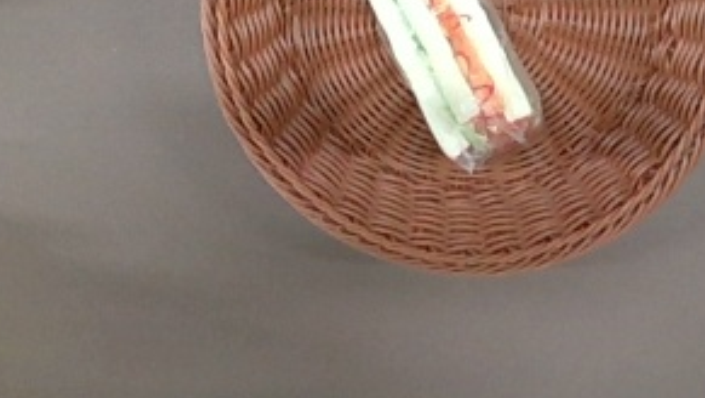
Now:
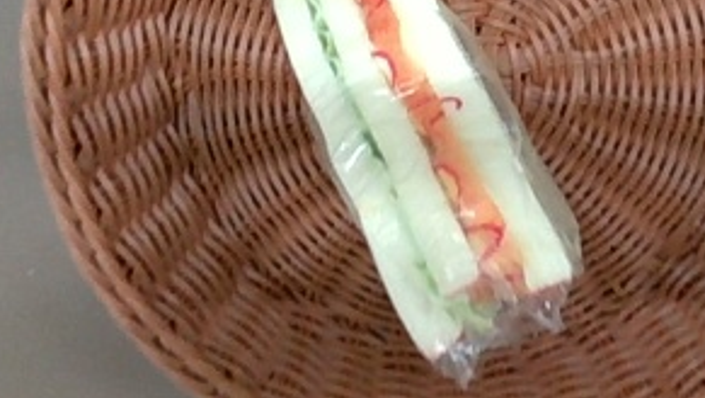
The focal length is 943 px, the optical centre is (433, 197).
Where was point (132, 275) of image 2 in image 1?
[261, 129]
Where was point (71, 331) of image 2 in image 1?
[206, 177]
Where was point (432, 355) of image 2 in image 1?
[453, 159]
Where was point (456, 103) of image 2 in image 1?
[468, 18]
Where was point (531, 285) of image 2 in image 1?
[509, 117]
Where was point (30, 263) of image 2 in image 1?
[181, 130]
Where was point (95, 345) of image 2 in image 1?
[222, 187]
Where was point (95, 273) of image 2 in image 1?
[239, 127]
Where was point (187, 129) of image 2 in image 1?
[292, 39]
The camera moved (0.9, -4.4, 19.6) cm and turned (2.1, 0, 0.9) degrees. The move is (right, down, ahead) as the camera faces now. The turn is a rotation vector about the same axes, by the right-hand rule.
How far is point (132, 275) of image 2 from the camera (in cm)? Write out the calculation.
In image 1: (261, 129)
Lens distortion: small
Corrected for the turn = (261, 129) rotated by (-2.1, 0, -0.9) degrees = (261, 166)
Parallax in x = 261 - 132 = 129 px
Pixels from centre = 261 - 433 = -172 px
Depth = (focal length * move right - pixels from centre * move ahead) / parallax = (943 * 0.9 - (-172) * 19.6) / 129 = (848.7 - (-3371.2)) / 129 = 4219.9 / 129 = 32.7 cm
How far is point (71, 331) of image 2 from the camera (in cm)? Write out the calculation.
In image 1: (206, 177)
Lens distortion: small
Corrected for the turn = (206, 177) rotated by (-2.1, 0, -0.9) degrees = (206, 215)
Parallax in x = 206 - 71 = 135 px
Pixels from centre = 206 - 433 = -227 px
Depth = (focal length * move right - pixels from centre * move ahead) / parallax = (943 * 0.9 - (-227) * 19.6) / 135 = (848.7 - (-4449.2)) / 135 = 5297.9 / 135 = 39.2 cm
